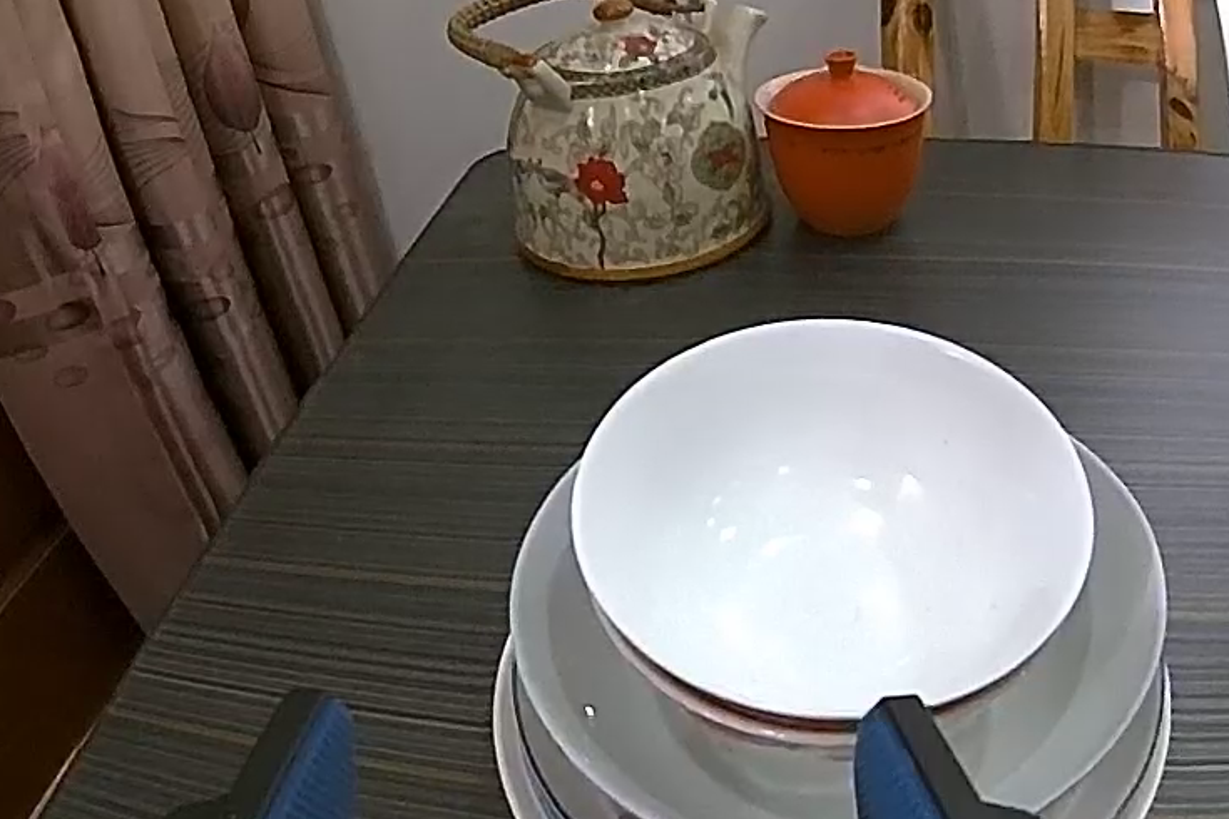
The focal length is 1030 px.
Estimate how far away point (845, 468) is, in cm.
23.9
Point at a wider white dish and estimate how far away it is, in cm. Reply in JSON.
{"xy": [1032, 737], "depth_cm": 18.6}
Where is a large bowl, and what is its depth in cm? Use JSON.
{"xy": [818, 518], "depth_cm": 23.4}
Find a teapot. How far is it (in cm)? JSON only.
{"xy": [632, 156], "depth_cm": 46.6}
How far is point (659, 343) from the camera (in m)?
0.453
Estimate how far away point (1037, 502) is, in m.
0.212
